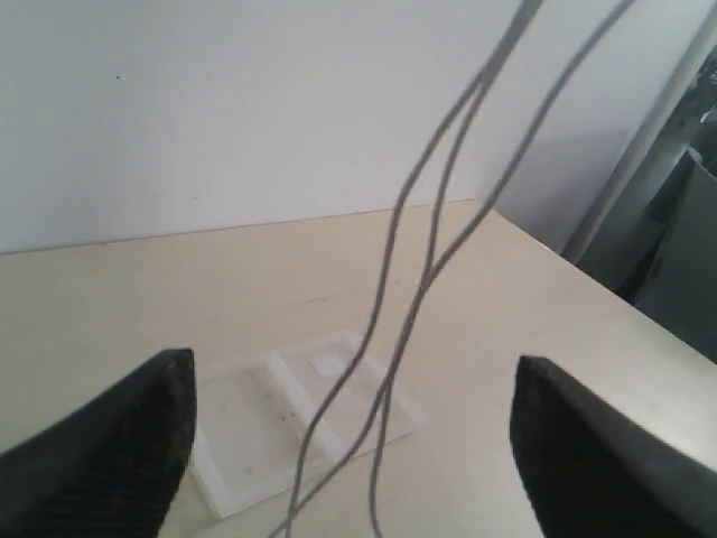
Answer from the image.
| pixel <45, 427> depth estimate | 0.360 meters |
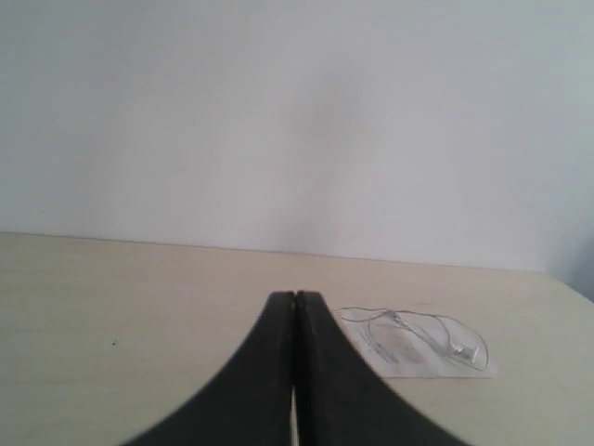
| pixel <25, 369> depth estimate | 0.415 meters |
